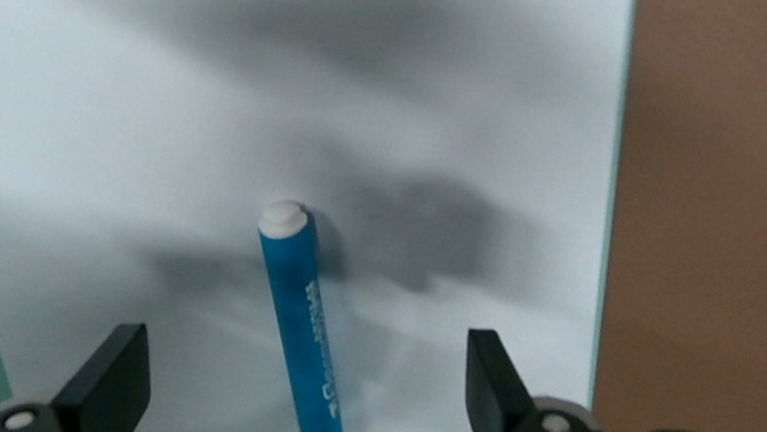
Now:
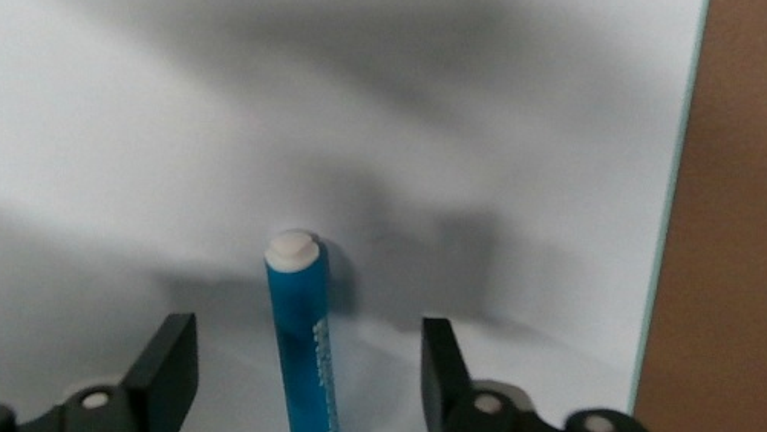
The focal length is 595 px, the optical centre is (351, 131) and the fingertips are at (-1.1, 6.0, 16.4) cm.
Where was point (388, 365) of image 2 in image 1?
[375, 320]
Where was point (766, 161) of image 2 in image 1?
[697, 116]
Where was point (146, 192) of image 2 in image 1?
[145, 175]
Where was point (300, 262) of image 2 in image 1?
[291, 229]
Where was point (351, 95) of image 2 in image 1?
[329, 77]
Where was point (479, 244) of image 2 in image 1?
[454, 208]
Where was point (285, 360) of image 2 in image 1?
[282, 320]
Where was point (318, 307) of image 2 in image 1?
[308, 269]
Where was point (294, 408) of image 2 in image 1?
[291, 362]
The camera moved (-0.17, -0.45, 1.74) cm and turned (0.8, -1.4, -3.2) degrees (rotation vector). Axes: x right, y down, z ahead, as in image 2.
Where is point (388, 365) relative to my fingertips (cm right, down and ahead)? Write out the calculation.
In image 1: (375, 320)
Lens distortion: small
Without the rotation = (375, 320) rotated by (-0.8, 1.4, 3.2) degrees = (379, 331)
Disparity in y = 331 - 365 = -34 px
Pixels from centre = 331 - 131 = 200 px
Depth = (focal length * move down - pixels from centre * move ahead) / disparity = (595 * (-0.45) - 200 * 1.74) / (-34) = (-267.75 - 348) / (-34) = -615.75 / (-34) = 18.1 cm
Right of the camera = (x - centre x) * depth / focal length = (388 - 351) * 18.1 / 595 = 1.1 cm
Down from the camera = (y - centre y) * depth / focal length = (365 - 131) * 18.1 / 595 = 7.1 cm
From the fingertips = (right, down, depth) - fingertips = (1.1, 7.1, 18.1) - (-1.1, 6.0, 16.4) = (2.2, 1.1, 1.7) cm
Would closing now pinch that exact spot? no
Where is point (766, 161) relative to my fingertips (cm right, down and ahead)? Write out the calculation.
In image 1: (697, 116)
Lens distortion: small
Without the rotation = (697, 116) rotated by (-0.8, 1.4, 3.2) degrees = (717, 144)
Disparity in x = 717 - 766 = -49 px
Pixels from centre = 717 - 351 = 366 px
Depth = (focal length * move right - pixels from centre * move ahead) / disparity = (595 * (-0.17) - 366 * 1.74) / (-49) = (-101.15 - 636.84) / (-49) = -737.99 / (-49) = 15.1 cm
Right of the camera ~ 10.7 cm
Down from the camera ~ 0.8 cm
From the fingertips = (right, down, depth) - fingertips = (10.7, 0.8, 15.1) - (-1.1, 6.0, 16.4) = (11.8, -5.2, -1.3) cm
Would closing now pinch that exact spot? no
